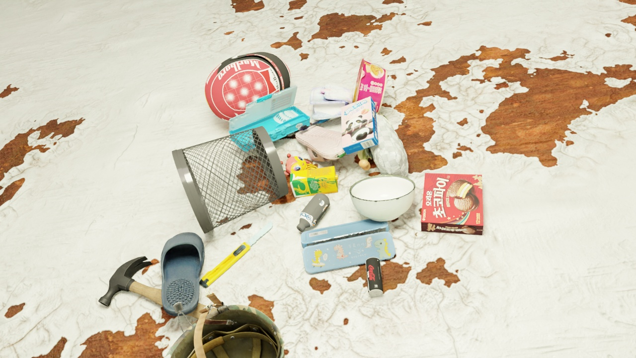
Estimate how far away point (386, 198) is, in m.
1.034
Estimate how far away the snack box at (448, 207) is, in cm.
106.8
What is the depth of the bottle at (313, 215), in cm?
111.8
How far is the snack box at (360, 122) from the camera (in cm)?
116.8
